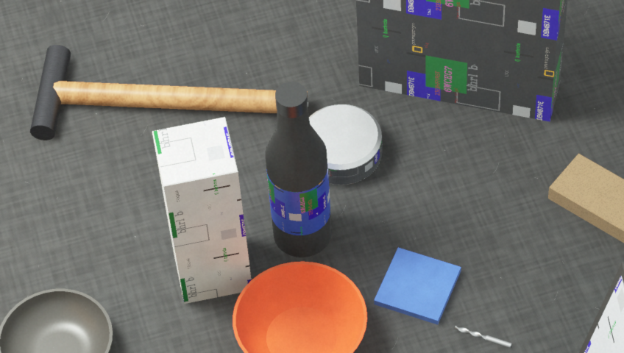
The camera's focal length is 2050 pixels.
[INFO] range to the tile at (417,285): 205cm
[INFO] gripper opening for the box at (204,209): 7cm
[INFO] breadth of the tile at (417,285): 7cm
